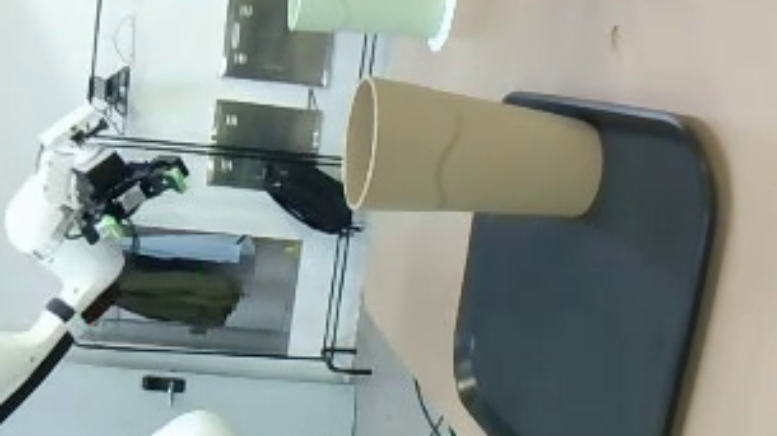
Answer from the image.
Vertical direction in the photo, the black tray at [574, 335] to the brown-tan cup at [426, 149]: up.
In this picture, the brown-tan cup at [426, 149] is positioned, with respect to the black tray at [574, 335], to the left.
